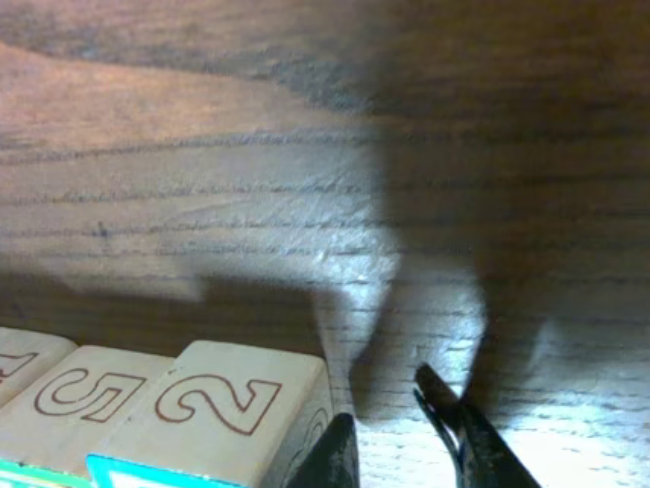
Distance from the fingertips to the block @ (193, 468): 37 mm.
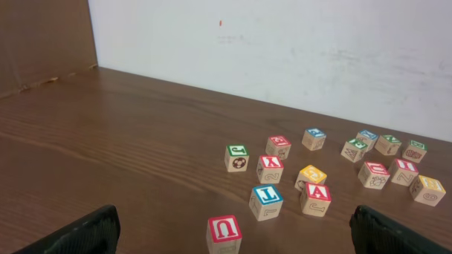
Distance from the fingertips to the block @ (265, 203): 203 mm.
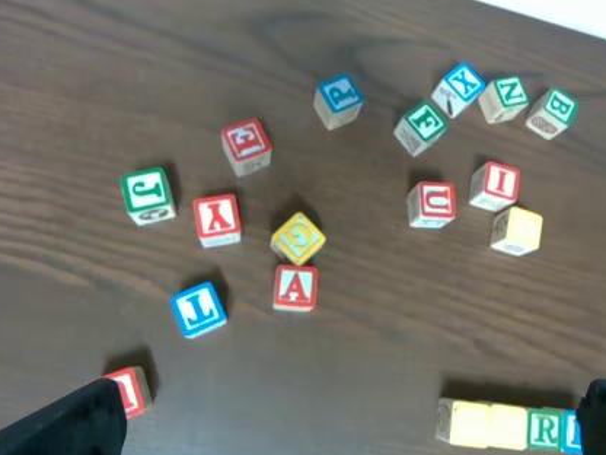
Distance from the fingertips to the plain yellow-faced cube @ (517, 223): 335 mm.
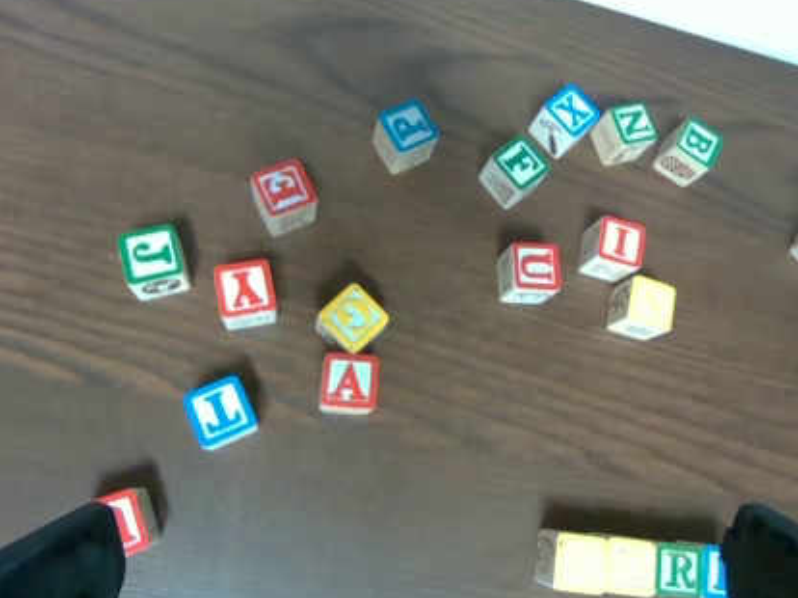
Distance from the fingertips to the yellow block @ (631, 552): 304 mm.
